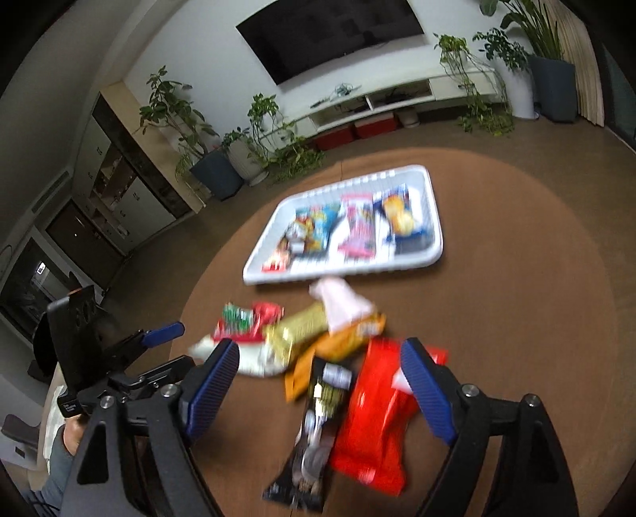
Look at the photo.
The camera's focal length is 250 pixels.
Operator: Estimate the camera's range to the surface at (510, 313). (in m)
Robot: I'd say 0.175 m.
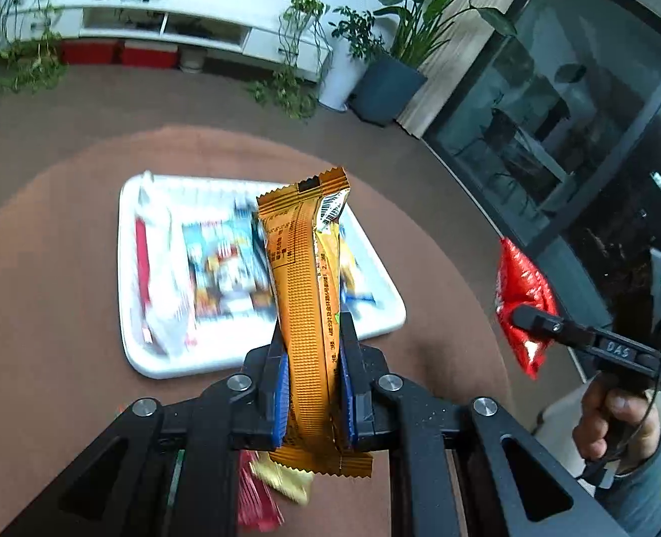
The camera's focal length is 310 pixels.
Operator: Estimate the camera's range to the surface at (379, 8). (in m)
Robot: I'd say 1.571 m.
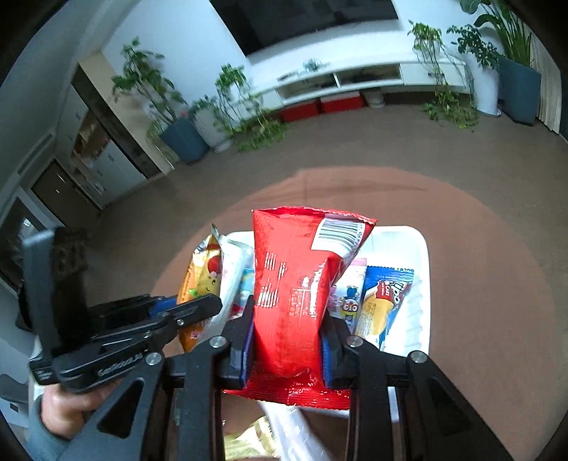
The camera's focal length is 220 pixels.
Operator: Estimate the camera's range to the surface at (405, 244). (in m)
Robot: I'd say 0.215 m.
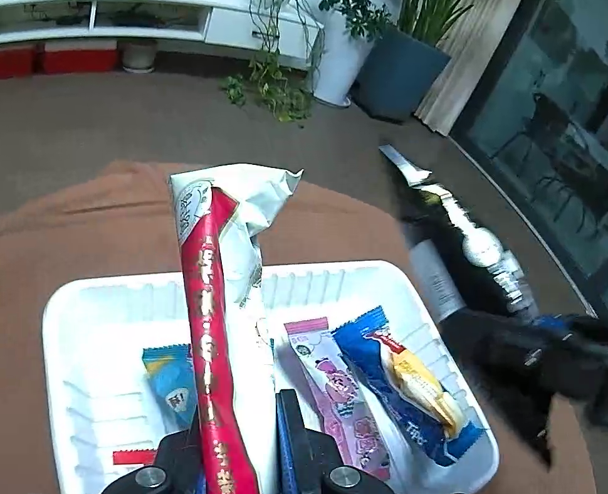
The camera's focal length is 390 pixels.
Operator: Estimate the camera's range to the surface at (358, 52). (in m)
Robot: I'd say 1.839 m.
